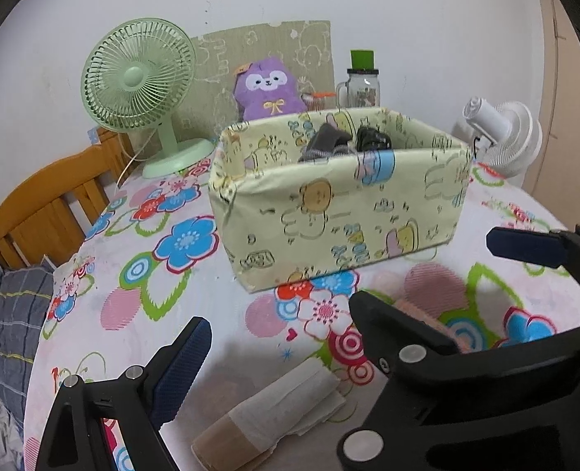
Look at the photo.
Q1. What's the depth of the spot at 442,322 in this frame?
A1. 15.3 centimeters

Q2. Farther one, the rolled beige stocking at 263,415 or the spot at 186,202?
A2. The spot at 186,202

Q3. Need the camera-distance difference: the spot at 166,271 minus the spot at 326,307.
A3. 5.6 centimeters

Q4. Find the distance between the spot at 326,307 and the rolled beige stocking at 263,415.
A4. 9.3 centimeters

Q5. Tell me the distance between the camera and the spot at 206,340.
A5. 10.7 centimeters

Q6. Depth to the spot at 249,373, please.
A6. 14.8 centimeters

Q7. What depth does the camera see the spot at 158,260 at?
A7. 25.3 centimeters

